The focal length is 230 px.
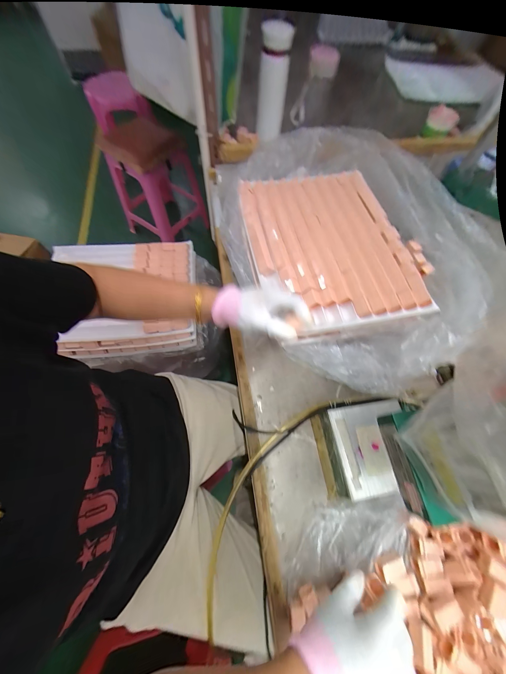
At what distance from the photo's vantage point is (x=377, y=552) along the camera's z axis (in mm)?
329

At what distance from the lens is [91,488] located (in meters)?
0.22

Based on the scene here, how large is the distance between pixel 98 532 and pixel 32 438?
115 millimetres

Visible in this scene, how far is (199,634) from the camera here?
35.5 cm

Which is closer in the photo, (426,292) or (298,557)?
(298,557)

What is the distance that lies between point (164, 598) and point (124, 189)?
75.27 inches

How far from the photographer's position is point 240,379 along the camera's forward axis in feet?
1.33

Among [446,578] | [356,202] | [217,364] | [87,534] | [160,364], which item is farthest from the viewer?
[217,364]

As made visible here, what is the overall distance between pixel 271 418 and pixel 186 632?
34.7 centimetres

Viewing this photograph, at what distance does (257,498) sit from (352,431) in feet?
0.57

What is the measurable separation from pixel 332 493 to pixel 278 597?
145 mm

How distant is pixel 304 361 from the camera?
1.444 feet

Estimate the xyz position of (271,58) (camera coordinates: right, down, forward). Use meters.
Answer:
(0.041, -0.610, 0.500)

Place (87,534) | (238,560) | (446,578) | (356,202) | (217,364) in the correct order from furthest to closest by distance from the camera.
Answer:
(217,364), (356,202), (238,560), (446,578), (87,534)

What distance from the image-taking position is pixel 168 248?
0.70m

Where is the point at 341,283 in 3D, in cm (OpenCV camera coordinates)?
(16.5, -10.0, 42.7)

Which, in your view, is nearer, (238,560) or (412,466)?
(412,466)

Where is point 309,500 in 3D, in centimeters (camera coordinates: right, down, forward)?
(8.8, 25.5, 35.6)

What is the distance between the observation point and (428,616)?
0.30 m

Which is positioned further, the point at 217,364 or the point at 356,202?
the point at 217,364

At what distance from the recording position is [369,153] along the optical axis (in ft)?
1.66

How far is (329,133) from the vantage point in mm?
535

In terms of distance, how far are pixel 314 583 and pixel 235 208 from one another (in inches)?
26.25
